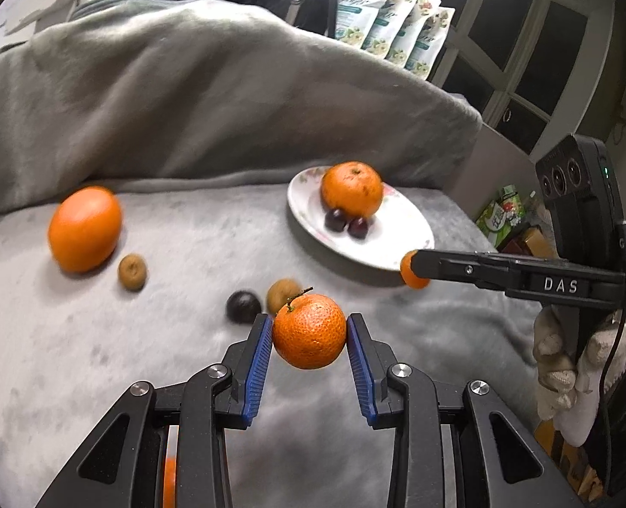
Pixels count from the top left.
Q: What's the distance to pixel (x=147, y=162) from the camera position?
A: 242 millimeters.
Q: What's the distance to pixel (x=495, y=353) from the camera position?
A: 230 millimeters.
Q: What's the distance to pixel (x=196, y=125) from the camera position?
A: 238 millimeters.
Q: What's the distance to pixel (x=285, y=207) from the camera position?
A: 296 millimeters.
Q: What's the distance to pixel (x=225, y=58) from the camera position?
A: 195 millimeters.
